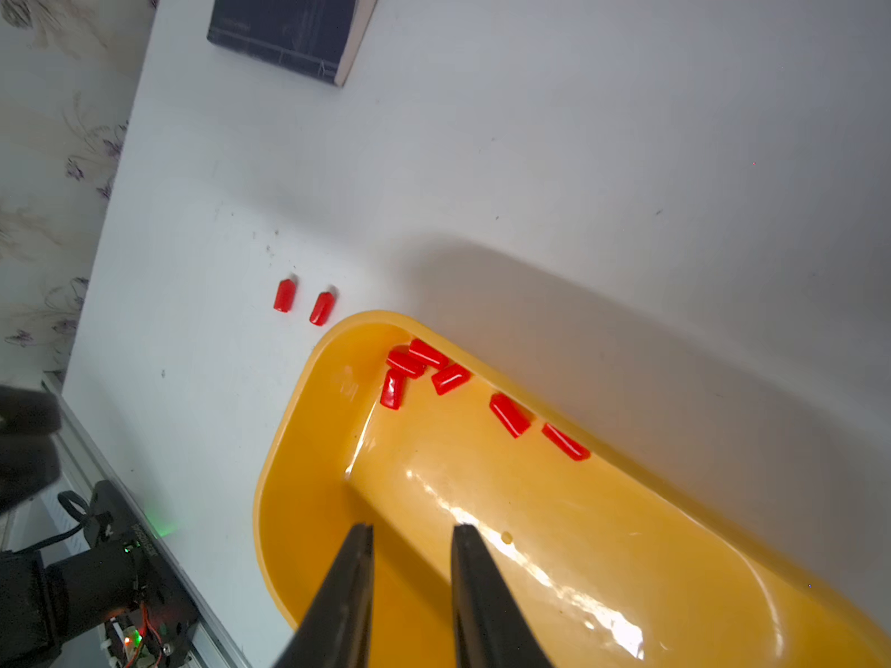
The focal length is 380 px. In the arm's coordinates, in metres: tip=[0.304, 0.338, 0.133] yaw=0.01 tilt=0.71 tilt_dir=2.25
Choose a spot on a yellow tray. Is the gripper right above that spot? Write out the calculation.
Yellow tray: at (634, 576)
Going straight down, the gripper lands at: (513, 449)
Offset right in the picture: about 0.056 m
Offset up in the picture: about -0.049 m
Picture right, in the arm's axes = (cos(yaw), sin(yaw)) = (cos(0.01), sin(0.01)) = (1.000, 0.010)
Picture up, in the arm's axes = (-sin(yaw), cos(yaw)) = (-0.010, 1.000)
Move = offset right * picture right + offset up * picture up = 0.056 * (1.000, 0.010) + (-0.049) * (-0.010, 1.000) = (0.056, -0.048) m
Target = tip + move = (0.304, 0.338) + (0.056, -0.048) = (0.360, 0.290) m
Distance to move = sqrt(0.056^2 + (-0.048)^2) = 0.074 m
Lined up (within 0.02 m)? 0.074 >= 0.02, so no
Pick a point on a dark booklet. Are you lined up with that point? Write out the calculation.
Dark booklet: at (303, 35)
Going straight down, the gripper lands at: (513, 449)
Offset right in the picture: about -0.148 m
Offset up in the picture: about 0.270 m
Picture right, in the arm's axes = (cos(yaw), sin(yaw)) = (cos(0.01), sin(0.01)) = (1.000, 0.010)
Picture up, in the arm's axes = (-sin(yaw), cos(yaw)) = (-0.010, 1.000)
Move = offset right * picture right + offset up * picture up = -0.148 * (1.000, 0.010) + 0.270 * (-0.010, 1.000) = (-0.151, 0.269) m
Target = tip + move = (0.304, 0.338) + (-0.151, 0.269) = (0.153, 0.607) m
Distance to move = sqrt((-0.151)^2 + 0.269^2) = 0.308 m
Lined up (within 0.02 m)? 0.308 >= 0.02, so no
